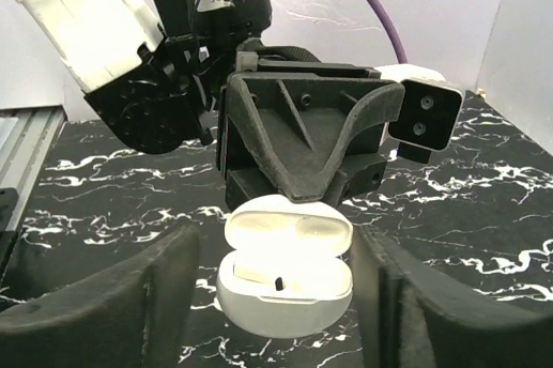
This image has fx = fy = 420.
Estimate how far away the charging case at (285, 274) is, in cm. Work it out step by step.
True size ≈ 5.1 cm
Edges: (285, 197), (285, 337)
Size in pixels = 337 - 197 = 140 px
Depth = focal length * true size / size in pixels = 420 * 5.1 / 140 = 15.3 cm
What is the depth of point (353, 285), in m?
0.146
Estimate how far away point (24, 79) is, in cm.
63.4
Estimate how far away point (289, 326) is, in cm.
15.2
